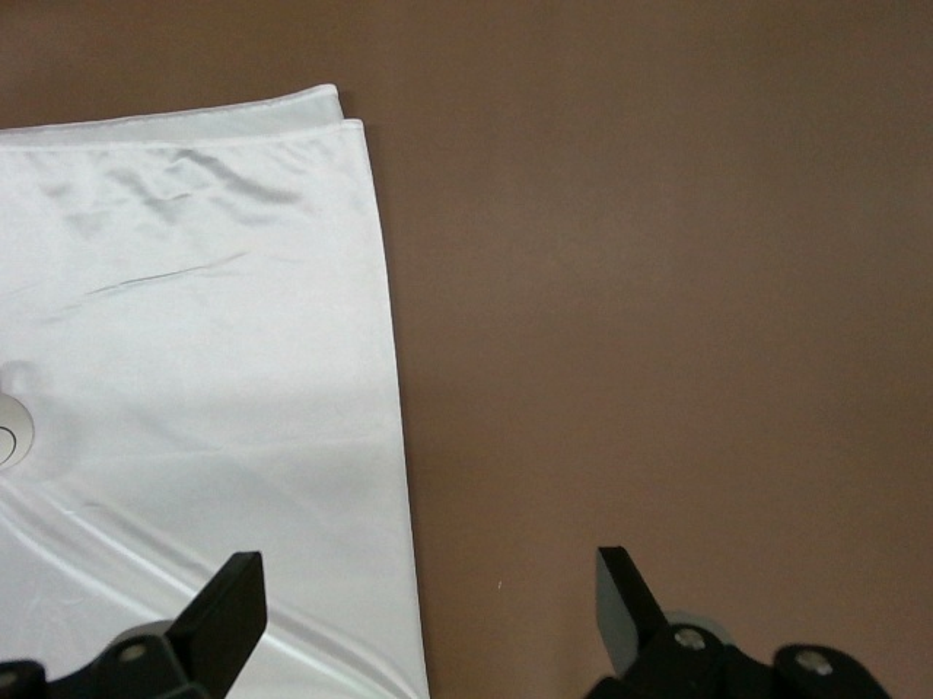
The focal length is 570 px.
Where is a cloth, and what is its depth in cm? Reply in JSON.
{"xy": [198, 350], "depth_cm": 61.7}
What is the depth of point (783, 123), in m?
0.602
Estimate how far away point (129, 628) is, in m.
0.637
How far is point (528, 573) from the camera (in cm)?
64.3
